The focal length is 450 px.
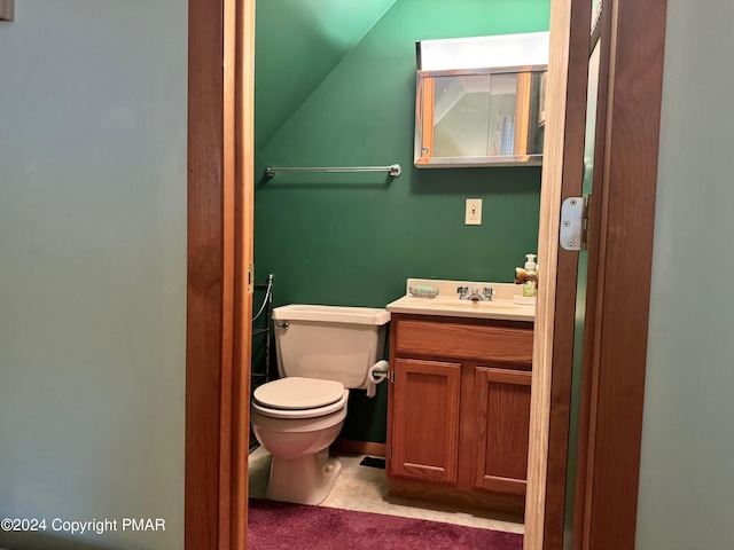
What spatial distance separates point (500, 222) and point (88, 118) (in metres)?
1.80

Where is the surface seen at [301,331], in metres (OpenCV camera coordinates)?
(-0.32, 0.28, 2.19)

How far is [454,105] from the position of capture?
2.14m

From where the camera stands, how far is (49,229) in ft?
2.80

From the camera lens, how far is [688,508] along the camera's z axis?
2.07 feet

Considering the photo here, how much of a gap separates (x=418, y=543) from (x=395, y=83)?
2.07 m

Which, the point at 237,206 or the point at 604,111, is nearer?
the point at 604,111

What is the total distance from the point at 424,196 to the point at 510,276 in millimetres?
582

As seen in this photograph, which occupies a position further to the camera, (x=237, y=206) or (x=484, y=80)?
(x=484, y=80)

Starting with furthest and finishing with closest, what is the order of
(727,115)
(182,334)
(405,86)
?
(405,86) > (182,334) > (727,115)

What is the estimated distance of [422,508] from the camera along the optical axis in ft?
6.29

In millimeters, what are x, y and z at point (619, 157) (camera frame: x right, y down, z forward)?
(352, -164, 625)

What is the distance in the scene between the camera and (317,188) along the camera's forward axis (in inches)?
95.6

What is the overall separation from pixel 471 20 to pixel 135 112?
1.89 metres

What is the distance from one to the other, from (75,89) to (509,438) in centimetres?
175

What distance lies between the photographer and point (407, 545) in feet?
5.37

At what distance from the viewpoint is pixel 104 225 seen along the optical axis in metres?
0.83

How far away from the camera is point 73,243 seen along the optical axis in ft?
2.76

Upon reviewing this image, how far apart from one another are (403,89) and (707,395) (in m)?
2.02

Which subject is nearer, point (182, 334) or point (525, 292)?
point (182, 334)

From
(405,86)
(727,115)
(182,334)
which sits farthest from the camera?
(405,86)

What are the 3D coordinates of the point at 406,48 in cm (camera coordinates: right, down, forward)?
(20, -114, 226)

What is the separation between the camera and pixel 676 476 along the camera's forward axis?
634mm
